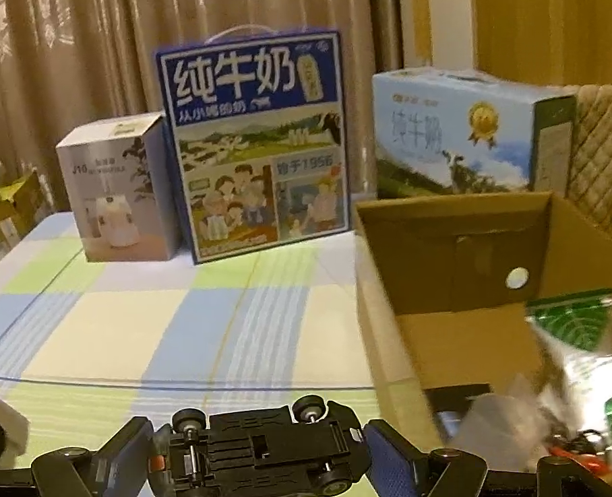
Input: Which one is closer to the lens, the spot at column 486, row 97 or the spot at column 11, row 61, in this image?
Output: the spot at column 486, row 97
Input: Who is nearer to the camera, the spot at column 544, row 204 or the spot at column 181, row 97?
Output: the spot at column 544, row 204
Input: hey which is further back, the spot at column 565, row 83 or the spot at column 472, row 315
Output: the spot at column 565, row 83
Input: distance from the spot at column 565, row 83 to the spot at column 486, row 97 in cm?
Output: 26.9 cm
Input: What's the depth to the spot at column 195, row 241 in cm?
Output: 63.4 cm
